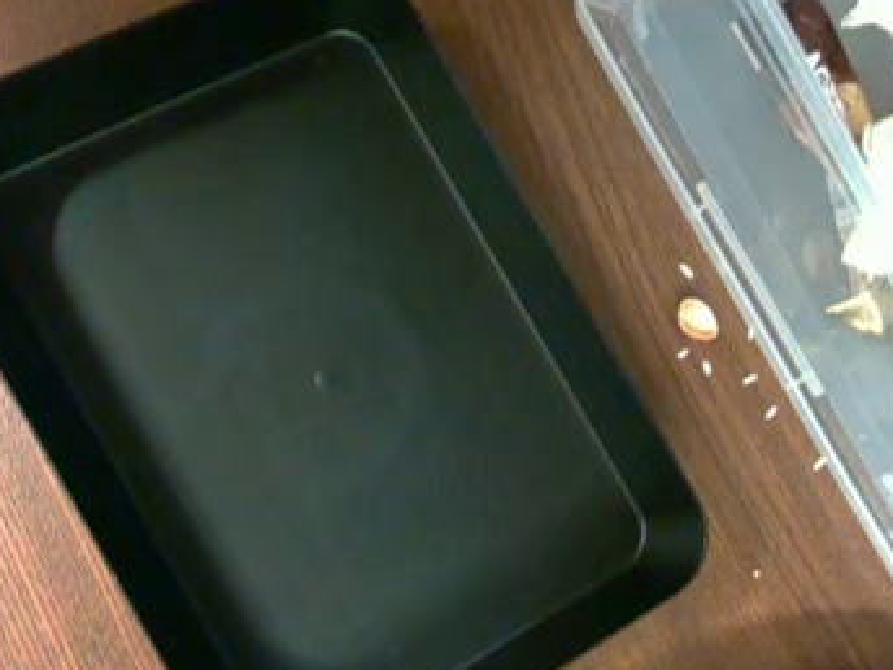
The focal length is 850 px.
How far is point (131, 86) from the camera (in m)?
0.32
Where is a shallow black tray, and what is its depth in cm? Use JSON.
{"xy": [343, 427], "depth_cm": 33.0}
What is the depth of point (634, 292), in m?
0.36
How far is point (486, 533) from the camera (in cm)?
33.6
